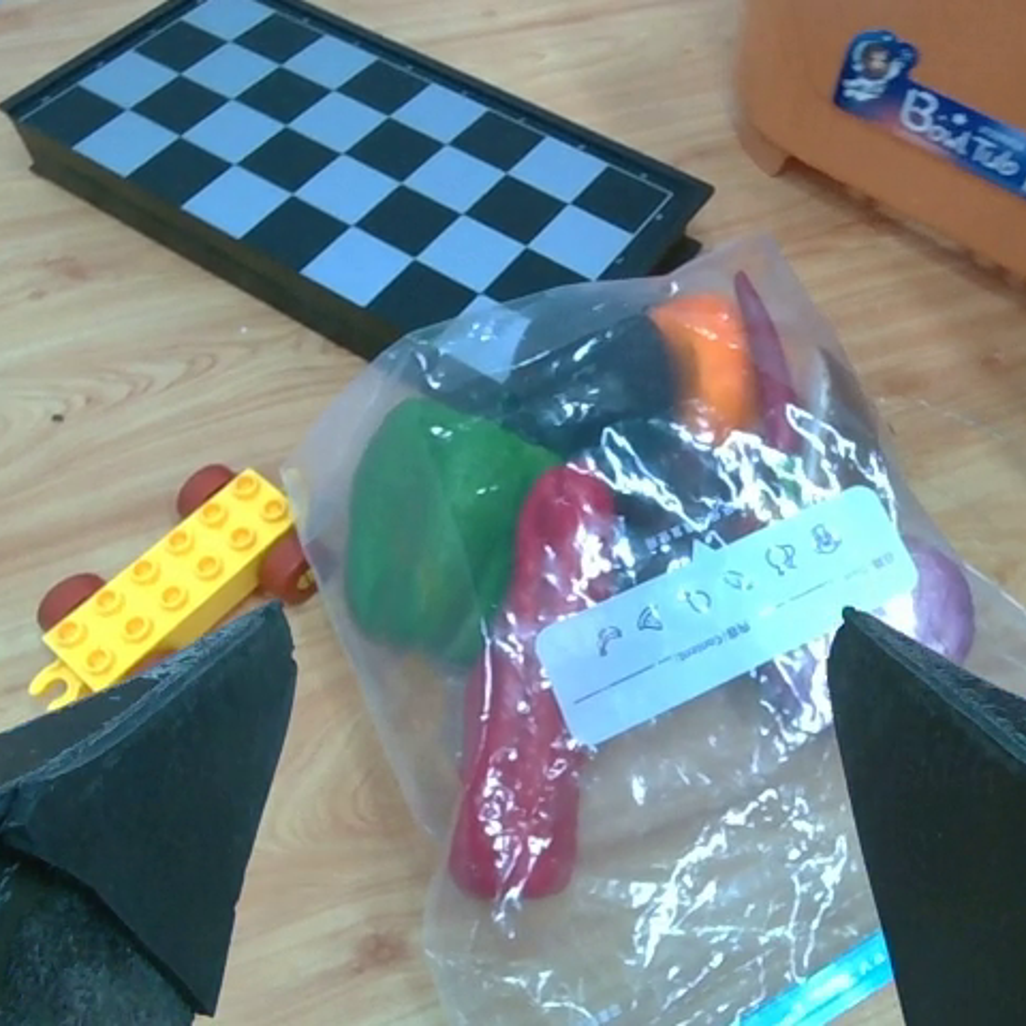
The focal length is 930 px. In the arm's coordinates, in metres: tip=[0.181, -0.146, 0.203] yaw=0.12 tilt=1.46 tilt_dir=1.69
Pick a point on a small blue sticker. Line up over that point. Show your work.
Small blue sticker: at (883, 97)
Where the gripper would land: (545, 852)
Error right in the picture ~ 0.145 m
Error up in the picture ~ 0.318 m
Picture right, in the arm's axes = (cos(yaw), sin(yaw)) = (cos(0.12), sin(0.12)) = (0.993, 0.120)
Picture up, in the arm's axes = (-sin(yaw), cos(yaw)) = (-0.120, 0.993)
Move = error right * picture right + error up * picture up = 0.145 * (0.993, 0.120) + 0.318 * (-0.120, 0.993) = (0.106, 0.333) m
Goal = tip + move = (0.181, -0.146) + (0.106, 0.333) = (0.287, 0.187) m
Distance to move = sqrt(0.106**2 + 0.333**2) = 0.349 m
Lined up already (within 0.02 m)? 0.349 >= 0.02, so no
